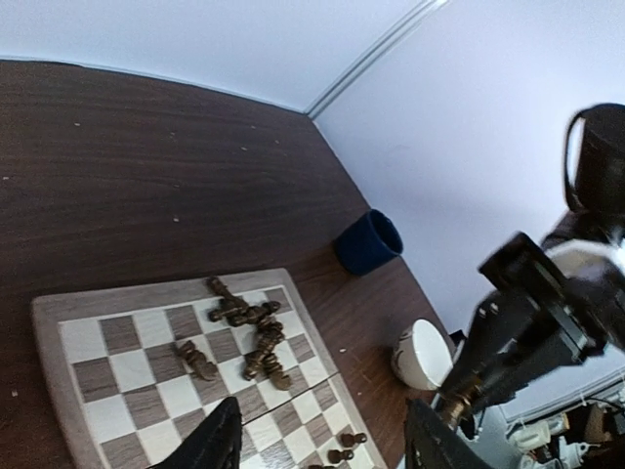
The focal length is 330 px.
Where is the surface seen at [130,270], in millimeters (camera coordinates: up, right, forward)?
(-25, -183, 279)

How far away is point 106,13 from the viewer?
319 millimetres

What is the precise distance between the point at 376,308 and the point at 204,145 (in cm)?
38.7

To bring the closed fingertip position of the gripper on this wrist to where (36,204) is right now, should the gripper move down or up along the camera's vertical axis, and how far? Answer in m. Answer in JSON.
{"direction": "up", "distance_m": 0.090}

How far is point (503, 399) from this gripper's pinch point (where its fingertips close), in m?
0.133

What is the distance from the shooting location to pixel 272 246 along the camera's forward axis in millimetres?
451

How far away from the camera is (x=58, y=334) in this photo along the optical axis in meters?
0.181

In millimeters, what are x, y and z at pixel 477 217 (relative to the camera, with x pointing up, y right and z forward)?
(62, 357, 697)

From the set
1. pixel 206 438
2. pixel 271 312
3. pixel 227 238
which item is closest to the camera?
pixel 206 438

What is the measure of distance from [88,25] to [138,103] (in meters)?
0.149

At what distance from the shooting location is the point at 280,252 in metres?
0.455

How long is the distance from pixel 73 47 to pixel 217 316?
17.59 inches

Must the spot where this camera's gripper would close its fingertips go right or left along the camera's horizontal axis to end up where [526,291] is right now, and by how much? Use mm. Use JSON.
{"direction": "right", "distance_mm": 119}

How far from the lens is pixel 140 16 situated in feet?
1.180

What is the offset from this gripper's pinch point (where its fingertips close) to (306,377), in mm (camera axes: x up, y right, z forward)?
(-88, -17, 237)

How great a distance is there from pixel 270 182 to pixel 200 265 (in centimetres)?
23.3

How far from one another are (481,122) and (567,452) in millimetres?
1270

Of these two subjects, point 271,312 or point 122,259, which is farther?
point 271,312

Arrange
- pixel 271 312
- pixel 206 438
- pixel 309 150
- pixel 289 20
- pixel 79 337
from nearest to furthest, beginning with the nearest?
pixel 206 438
pixel 79 337
pixel 271 312
pixel 289 20
pixel 309 150

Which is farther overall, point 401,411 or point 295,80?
point 295,80

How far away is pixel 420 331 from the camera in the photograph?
1.622 ft

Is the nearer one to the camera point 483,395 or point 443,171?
point 483,395

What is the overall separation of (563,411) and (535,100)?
2.455ft

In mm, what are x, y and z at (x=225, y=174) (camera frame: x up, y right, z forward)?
(102, -141, 462)

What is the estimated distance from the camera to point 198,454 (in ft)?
0.198

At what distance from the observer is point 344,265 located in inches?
21.58

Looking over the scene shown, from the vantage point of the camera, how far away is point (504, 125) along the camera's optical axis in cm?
63.2
